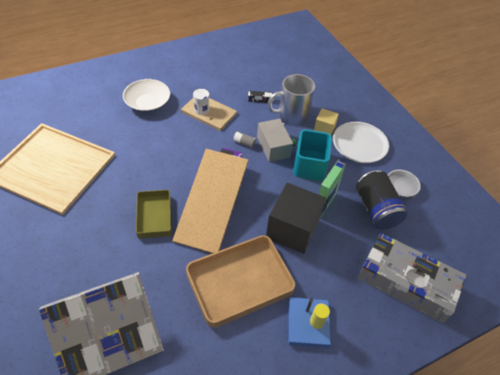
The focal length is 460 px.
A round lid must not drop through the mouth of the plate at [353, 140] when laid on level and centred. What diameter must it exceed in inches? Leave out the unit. 5.1
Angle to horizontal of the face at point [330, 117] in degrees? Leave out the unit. 0
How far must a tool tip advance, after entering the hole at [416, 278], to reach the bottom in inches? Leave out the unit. 0.5
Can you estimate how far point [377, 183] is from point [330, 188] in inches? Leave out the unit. 4.5
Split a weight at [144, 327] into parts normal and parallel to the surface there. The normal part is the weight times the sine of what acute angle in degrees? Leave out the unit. 52
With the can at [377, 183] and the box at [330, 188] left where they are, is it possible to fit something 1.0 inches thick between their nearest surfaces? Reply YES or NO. YES
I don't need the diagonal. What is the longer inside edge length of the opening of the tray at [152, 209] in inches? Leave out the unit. 4.1
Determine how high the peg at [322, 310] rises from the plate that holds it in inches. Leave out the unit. 2.0
